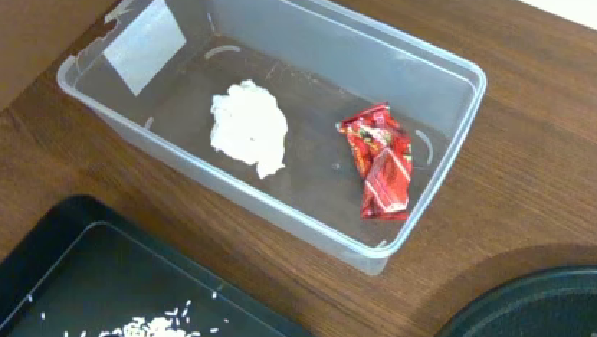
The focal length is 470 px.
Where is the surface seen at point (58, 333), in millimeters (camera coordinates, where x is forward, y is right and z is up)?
(403, -195, -136)

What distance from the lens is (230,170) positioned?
458mm

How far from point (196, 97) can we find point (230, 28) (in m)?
0.09

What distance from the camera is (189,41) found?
1.688 ft

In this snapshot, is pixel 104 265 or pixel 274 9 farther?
pixel 274 9

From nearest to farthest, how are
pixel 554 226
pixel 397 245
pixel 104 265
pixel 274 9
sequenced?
pixel 397 245 < pixel 554 226 < pixel 104 265 < pixel 274 9

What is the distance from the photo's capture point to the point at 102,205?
0.43 m

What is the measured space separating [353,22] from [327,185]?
0.15 metres

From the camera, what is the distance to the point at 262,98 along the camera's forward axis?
1.464 feet

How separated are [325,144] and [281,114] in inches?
2.03

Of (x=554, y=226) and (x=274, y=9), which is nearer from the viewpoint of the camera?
(x=554, y=226)

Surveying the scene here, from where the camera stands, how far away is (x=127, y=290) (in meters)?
0.41

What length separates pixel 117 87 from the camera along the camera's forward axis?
462mm

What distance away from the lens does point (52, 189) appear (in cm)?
47.8

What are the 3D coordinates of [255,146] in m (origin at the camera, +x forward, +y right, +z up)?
(0.446, -0.038, 0.020)

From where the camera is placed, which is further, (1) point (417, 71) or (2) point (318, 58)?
(2) point (318, 58)

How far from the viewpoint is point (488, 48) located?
1.646 feet

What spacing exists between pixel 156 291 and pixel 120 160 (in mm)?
145

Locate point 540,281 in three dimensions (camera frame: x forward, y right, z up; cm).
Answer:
(36.1, 20.0, -9.4)

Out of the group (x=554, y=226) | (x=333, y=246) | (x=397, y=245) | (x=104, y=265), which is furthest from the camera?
(x=104, y=265)

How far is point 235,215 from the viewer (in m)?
0.44

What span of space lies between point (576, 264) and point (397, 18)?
328 mm

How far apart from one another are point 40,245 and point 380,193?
289 millimetres
